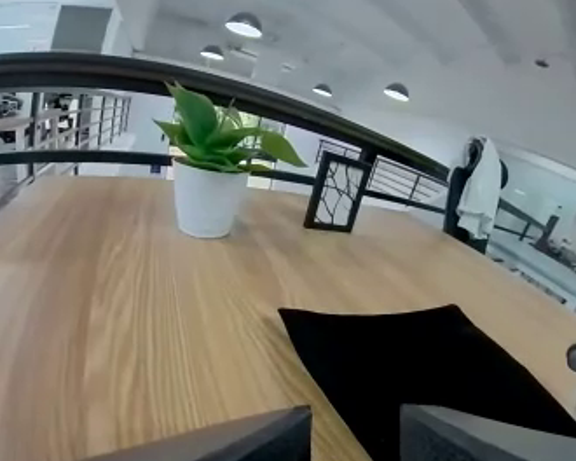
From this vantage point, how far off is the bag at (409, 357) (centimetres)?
21.3
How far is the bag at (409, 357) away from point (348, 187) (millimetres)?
376
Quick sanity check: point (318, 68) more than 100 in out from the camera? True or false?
True
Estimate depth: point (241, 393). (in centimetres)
16.5
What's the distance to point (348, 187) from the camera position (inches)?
20.7
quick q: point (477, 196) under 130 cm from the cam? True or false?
True
